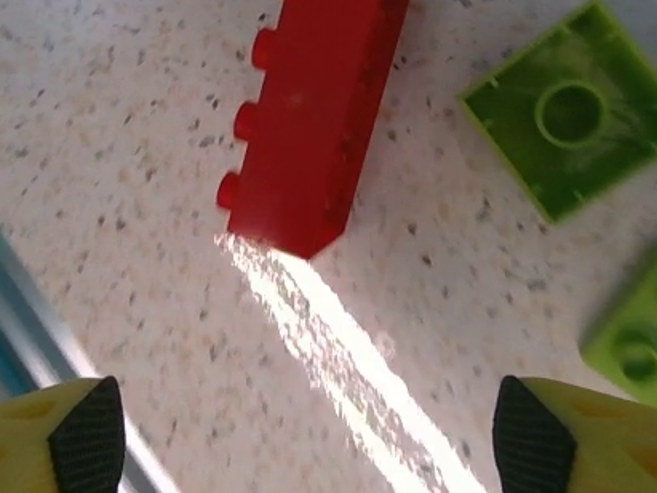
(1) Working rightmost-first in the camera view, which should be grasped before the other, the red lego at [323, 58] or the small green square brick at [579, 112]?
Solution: The small green square brick
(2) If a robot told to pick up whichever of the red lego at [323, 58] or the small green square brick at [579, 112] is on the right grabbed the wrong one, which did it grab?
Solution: The red lego
